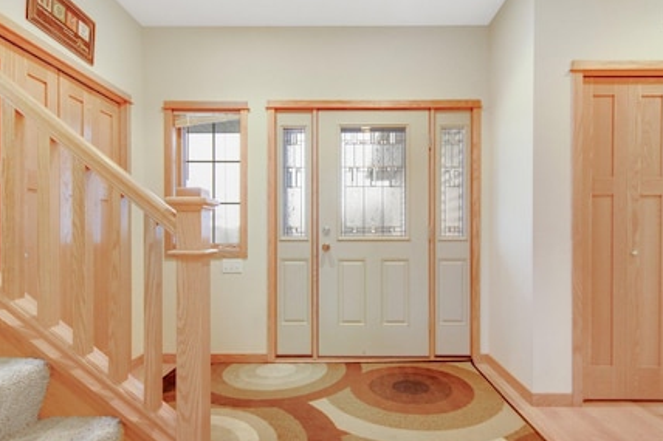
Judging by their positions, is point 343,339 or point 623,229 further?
point 343,339

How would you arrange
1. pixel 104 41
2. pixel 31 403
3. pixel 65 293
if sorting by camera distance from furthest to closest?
1. pixel 104 41
2. pixel 65 293
3. pixel 31 403

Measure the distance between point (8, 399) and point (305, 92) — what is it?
2.68m

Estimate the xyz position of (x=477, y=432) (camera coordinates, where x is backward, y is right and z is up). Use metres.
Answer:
(-2.03, 0.80, -1.15)

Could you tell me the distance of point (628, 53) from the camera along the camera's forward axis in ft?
7.60

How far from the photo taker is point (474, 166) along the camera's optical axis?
10.2 ft

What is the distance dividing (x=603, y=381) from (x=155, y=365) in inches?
99.8

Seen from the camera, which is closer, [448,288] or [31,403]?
[31,403]

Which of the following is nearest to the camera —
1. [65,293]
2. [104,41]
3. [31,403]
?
[31,403]

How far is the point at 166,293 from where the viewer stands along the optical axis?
3271mm

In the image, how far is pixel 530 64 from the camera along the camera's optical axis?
2.38 m

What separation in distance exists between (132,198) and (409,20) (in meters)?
2.63

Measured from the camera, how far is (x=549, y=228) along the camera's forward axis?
233 cm

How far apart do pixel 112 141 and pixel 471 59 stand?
2.91 meters

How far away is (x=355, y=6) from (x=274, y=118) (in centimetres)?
104

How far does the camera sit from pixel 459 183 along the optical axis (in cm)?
320

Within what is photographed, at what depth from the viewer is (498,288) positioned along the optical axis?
2910 mm

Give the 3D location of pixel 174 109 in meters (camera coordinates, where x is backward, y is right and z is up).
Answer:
(-3.26, -1.28, 0.92)

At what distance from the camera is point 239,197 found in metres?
3.26

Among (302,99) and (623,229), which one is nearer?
(623,229)

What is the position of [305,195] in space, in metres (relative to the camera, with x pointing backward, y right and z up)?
(-3.24, -0.20, 0.20)

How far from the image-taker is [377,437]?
200 centimetres

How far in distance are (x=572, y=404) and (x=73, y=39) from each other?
381cm
